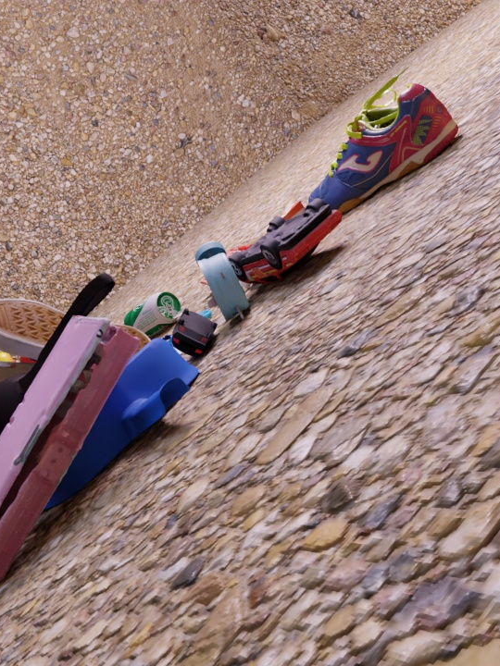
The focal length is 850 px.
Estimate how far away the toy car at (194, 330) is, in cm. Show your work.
Opposite edges: (194, 312), (194, 357)
Physical size ≈ 5.0 cm
Size in pixels = 357 − 312 = 45 px
Distance from the camera = focal length × physical size ÷ size in pixels = 850 × 5.0 ÷ 45 = 94.4 cm
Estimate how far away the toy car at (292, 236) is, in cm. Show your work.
Opposite edges: (237, 277), (332, 207)
Physical size ≈ 12.9 cm
Size in pixels = √((332 − 237)² + (277 − 207)²) = 118 px
Distance from the camera = focal length × physical size ÷ size in pixels = 850 × 12.9 ÷ 118 = 92.9 cm
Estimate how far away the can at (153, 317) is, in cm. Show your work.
Opposite edges: (127, 325), (173, 293)
Physical size ≈ 8.5 cm
Size in pixels = √((173 − 127)² + (325 − 293)²) = 56 px
Distance from the camera = focal length × physical size ÷ size in pixels = 850 × 8.5 ÷ 56 = 129.0 cm
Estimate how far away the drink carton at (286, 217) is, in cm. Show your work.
Opposite edges: (231, 259), (305, 206)
Physical size ≈ 11.4 cm
Size in pixels = √((305 − 231)² + (259 − 206)²) = 91 px
Distance from the camera = focal length × physical size ÷ size in pixels = 850 × 11.4 ÷ 91 = 106.5 cm
